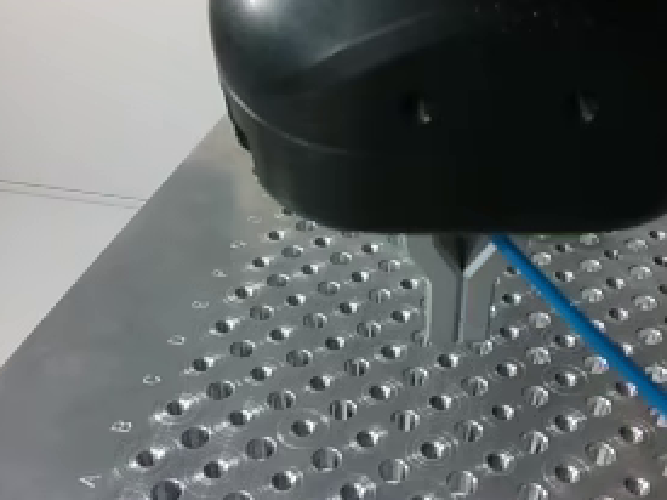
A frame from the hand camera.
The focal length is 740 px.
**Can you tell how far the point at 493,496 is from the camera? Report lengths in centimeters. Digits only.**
20.3

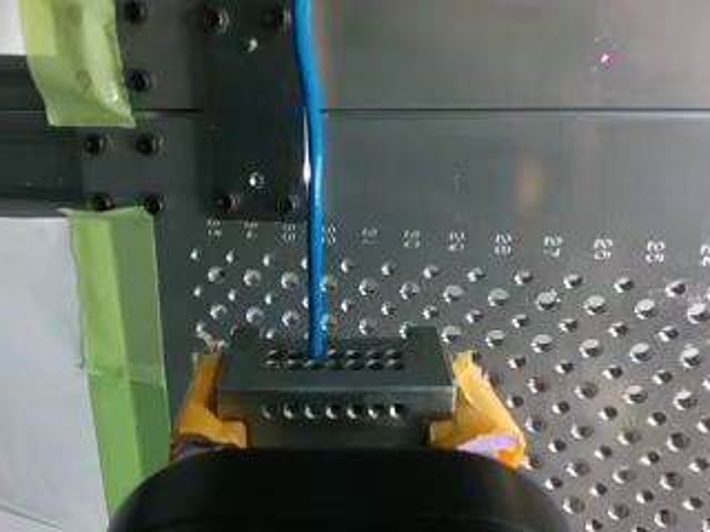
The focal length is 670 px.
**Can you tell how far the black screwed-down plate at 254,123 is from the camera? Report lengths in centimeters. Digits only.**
30.6

